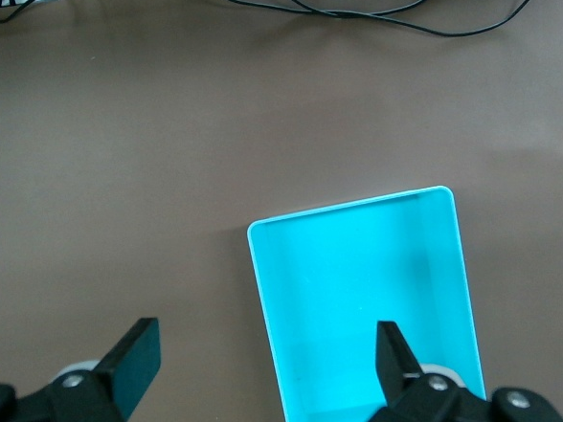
- the turquoise bin at (341, 268) left/right of gripper: right
- end effector advance needed to reach the turquoise bin at (341, 268): 35 centimetres
